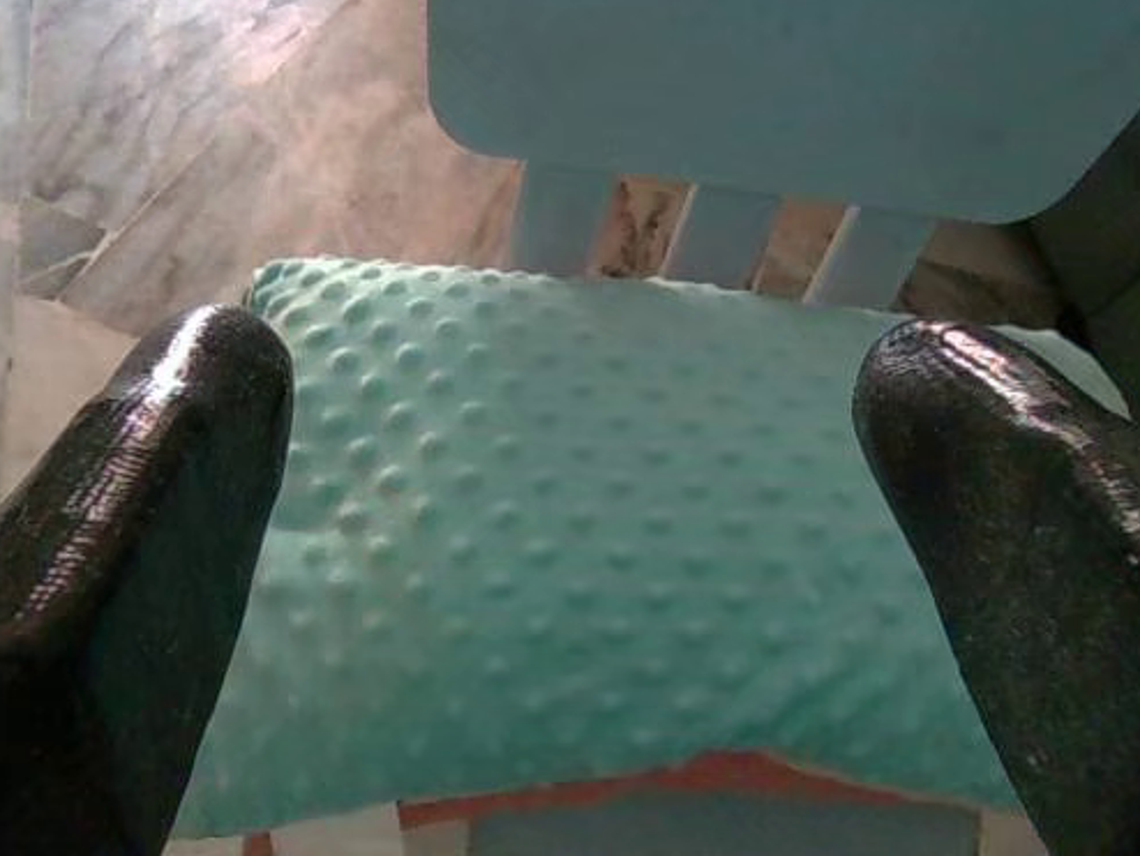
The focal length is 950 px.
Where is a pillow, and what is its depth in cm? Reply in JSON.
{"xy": [580, 557], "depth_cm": 34.4}
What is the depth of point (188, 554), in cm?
7.3
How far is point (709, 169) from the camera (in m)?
0.471
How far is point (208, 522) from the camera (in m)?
0.077
